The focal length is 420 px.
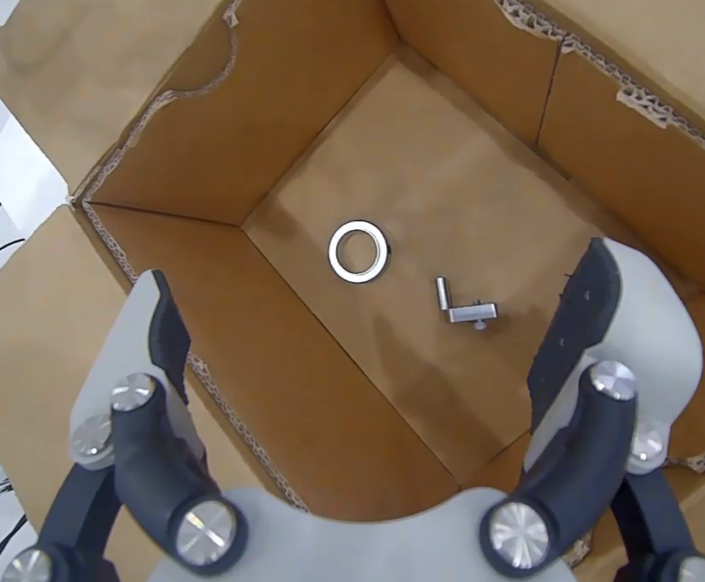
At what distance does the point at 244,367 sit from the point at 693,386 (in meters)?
0.21

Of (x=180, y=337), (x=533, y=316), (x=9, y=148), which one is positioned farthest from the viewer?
(x=9, y=148)

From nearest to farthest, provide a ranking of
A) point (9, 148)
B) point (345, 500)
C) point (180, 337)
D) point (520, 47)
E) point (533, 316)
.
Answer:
1. point (180, 337)
2. point (520, 47)
3. point (345, 500)
4. point (533, 316)
5. point (9, 148)

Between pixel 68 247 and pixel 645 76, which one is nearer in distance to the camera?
pixel 645 76

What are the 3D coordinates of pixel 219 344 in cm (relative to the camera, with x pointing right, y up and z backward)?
(-7.7, -3.0, -24.3)

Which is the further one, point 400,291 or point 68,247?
point 400,291

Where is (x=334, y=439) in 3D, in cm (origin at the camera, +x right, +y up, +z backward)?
(-1.2, -8.8, -25.6)

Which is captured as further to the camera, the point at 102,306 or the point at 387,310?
the point at 387,310

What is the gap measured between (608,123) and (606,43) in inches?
1.69

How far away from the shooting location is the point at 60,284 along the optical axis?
0.24 metres

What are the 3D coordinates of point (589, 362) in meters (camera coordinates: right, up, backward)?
(0.045, -0.014, -0.076)

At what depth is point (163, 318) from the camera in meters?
0.10

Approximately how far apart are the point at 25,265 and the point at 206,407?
0.14m

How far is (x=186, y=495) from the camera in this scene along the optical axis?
0.225ft

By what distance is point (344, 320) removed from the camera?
13.74 inches

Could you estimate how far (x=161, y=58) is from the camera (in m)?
0.21

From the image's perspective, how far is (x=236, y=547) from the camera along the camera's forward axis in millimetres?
59

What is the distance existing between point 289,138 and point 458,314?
190mm

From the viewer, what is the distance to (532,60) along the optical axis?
0.561ft

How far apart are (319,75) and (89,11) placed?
0.14 m

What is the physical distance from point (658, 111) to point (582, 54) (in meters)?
0.04

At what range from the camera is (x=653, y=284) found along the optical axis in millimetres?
79

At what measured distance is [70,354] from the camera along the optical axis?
232mm
